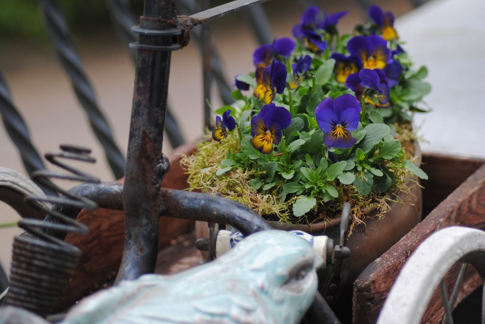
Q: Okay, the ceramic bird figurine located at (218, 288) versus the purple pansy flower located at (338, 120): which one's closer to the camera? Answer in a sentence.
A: The closer one is the ceramic bird figurine.
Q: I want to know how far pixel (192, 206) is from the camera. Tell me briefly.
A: 24.4 in.
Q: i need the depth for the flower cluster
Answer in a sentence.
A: It's 26.5 in away.
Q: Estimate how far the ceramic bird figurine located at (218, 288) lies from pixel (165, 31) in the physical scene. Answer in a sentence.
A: My estimate is 7.4 in.
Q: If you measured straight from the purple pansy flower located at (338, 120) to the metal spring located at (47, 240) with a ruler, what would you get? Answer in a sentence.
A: It comes to 9.5 in.
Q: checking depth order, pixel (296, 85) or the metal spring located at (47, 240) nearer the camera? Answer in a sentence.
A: It's the metal spring located at (47, 240).
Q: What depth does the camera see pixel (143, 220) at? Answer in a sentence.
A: Its depth is about 24.7 in.
